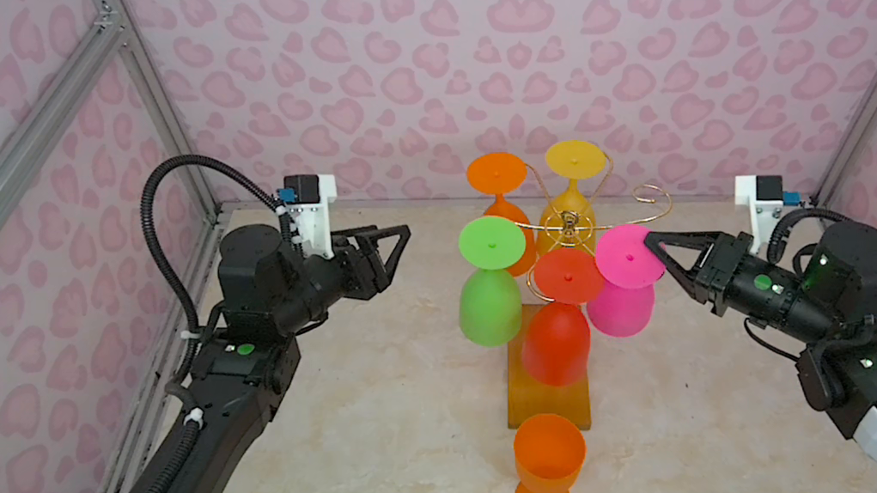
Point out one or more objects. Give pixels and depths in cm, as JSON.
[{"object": "green wine glass", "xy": [488, 294], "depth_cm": 77.1}]
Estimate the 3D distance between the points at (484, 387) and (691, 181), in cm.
58.7
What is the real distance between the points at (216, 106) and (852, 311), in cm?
99.1
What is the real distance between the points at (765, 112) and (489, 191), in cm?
59.4
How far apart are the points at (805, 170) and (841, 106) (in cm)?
15.1
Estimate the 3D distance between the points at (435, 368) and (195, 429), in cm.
51.9
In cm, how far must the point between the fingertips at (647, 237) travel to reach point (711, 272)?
9.7
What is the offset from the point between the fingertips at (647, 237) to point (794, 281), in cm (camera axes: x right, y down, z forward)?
12.0, 4.4, -8.0
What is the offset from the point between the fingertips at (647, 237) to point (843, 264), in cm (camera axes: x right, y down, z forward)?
12.1, 2.7, -16.1
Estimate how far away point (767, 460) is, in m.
0.908
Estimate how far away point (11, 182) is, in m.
0.716
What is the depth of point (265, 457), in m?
0.917
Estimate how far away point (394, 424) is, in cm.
94.5
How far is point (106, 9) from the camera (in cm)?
91.8
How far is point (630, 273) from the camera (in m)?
0.675
